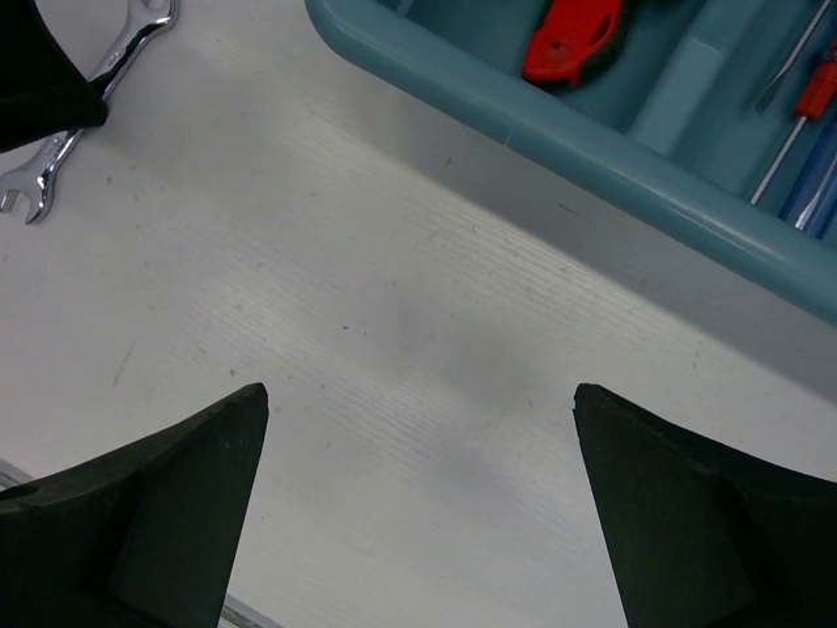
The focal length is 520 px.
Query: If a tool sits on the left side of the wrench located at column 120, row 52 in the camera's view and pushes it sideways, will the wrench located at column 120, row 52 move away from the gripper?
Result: no
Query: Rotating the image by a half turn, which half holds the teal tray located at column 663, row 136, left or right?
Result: left
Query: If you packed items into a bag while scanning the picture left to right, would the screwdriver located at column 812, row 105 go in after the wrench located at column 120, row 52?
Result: yes
